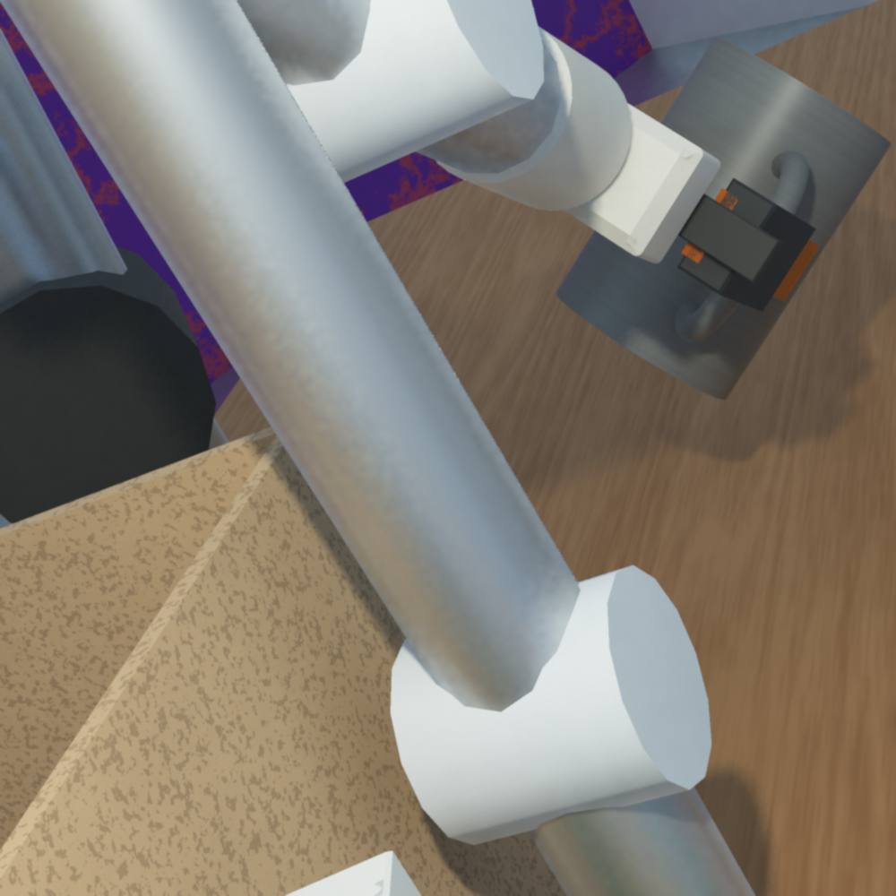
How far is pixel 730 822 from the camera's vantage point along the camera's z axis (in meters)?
0.656

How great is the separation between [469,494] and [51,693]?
204mm

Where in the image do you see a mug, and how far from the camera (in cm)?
(762, 153), 70.8 cm

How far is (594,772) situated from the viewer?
45.0 centimetres

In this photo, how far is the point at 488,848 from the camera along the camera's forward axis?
0.532 meters

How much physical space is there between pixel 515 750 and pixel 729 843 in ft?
0.709

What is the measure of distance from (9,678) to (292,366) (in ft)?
0.702

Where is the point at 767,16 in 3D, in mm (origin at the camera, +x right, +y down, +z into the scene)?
(711, -961, 4343)

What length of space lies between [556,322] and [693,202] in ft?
1.917

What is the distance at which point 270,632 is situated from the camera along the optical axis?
18.58 inches

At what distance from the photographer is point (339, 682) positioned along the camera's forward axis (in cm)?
49.2

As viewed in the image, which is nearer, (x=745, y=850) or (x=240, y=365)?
(x=240, y=365)

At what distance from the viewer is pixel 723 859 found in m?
0.487

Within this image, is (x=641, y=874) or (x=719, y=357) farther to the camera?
(x=719, y=357)

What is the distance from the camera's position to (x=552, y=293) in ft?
4.001

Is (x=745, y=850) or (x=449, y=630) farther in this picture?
(x=745, y=850)

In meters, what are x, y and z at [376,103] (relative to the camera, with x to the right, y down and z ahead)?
(-0.016, -0.078, 0.443)

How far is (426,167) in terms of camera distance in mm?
4364
